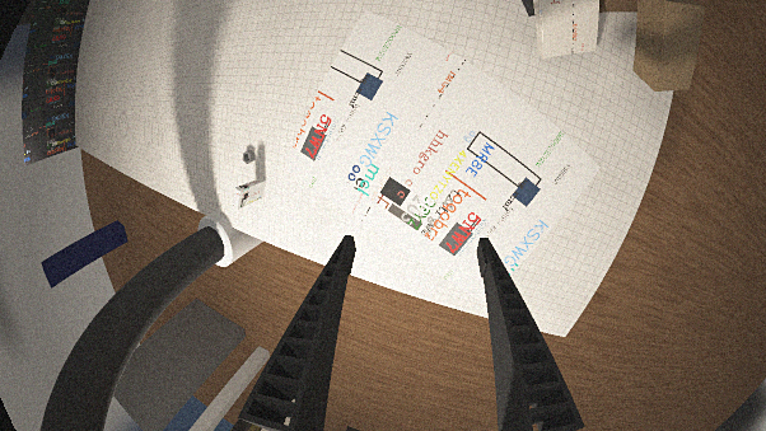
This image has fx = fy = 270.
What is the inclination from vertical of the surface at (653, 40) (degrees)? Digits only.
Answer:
0
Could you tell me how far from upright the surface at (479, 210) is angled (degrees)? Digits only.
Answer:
90
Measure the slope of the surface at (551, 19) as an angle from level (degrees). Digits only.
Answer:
48
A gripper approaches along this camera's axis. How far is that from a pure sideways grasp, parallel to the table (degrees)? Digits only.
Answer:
64
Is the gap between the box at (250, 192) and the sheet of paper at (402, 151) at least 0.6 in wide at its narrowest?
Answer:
Yes
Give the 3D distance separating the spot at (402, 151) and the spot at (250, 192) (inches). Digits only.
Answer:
7.7
